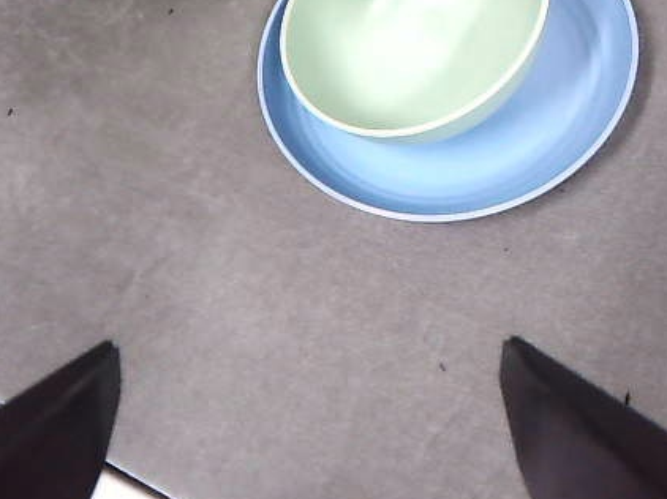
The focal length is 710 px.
Q1. Would shoving the plate at <582, 117> rightward bring it closer to the middle of the picture?
(A) yes (B) no
A1. (B) no

Q2. Pulling the plate at <582, 117> to centre it in the picture: is the trailing edge its right or left side?
(A) left (B) right
A2. (B) right

